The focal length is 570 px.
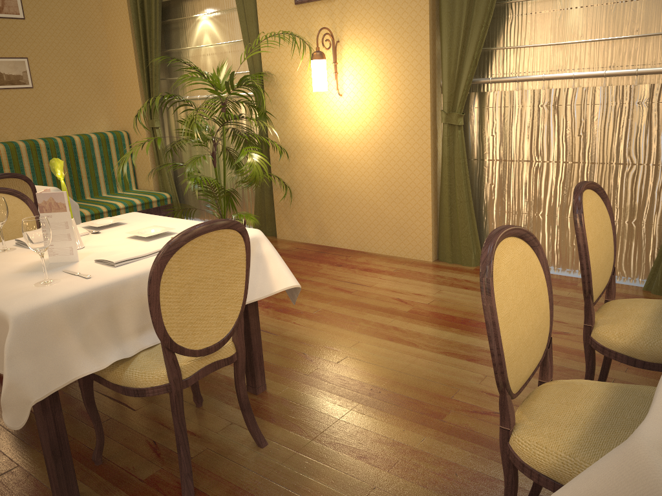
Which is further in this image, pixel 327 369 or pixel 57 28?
pixel 57 28

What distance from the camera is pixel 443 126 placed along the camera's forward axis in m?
4.14

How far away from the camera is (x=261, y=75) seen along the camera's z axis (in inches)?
188

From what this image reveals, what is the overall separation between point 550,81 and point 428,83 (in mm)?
813

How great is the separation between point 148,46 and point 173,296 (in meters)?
4.83

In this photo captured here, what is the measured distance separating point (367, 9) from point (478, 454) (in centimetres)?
332

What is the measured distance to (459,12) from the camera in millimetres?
3849

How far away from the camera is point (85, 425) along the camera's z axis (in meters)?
2.48

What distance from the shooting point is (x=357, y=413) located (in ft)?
8.01

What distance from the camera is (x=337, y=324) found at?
11.1 ft

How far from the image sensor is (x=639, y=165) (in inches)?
140

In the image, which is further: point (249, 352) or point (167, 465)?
point (249, 352)

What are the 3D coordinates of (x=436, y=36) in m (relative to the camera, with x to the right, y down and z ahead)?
(0.75, -1.51, 4.08)

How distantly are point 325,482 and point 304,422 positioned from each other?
0.39 m

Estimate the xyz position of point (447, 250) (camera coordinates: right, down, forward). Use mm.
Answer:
(885, 17, 4372)

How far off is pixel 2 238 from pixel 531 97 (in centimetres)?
325

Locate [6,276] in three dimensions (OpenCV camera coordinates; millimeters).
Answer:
(-1170, 104, 2069)

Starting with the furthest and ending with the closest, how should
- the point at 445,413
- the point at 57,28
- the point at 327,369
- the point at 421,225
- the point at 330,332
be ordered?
the point at 57,28
the point at 421,225
the point at 330,332
the point at 327,369
the point at 445,413

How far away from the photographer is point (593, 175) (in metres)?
3.73

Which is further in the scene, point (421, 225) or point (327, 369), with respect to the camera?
point (421, 225)

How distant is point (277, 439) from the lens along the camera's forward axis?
90.4 inches

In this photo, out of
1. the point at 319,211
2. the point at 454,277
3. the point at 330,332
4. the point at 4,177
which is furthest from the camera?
the point at 319,211

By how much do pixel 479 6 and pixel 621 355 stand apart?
2.65 m
